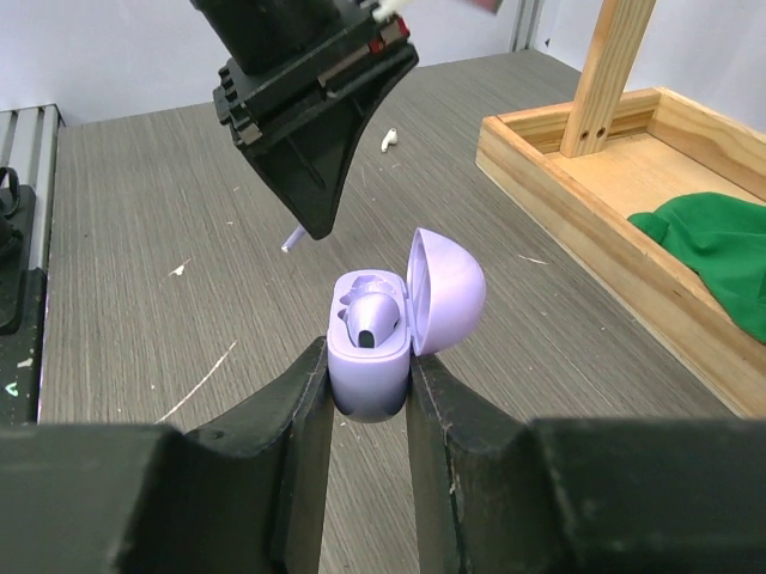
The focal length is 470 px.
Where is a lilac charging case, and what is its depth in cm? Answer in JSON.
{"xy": [439, 304], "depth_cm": 10.4}
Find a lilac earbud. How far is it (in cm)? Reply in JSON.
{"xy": [371, 317], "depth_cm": 11.1}
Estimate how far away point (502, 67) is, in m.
0.696
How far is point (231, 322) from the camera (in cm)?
34.2
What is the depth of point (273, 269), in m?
0.383
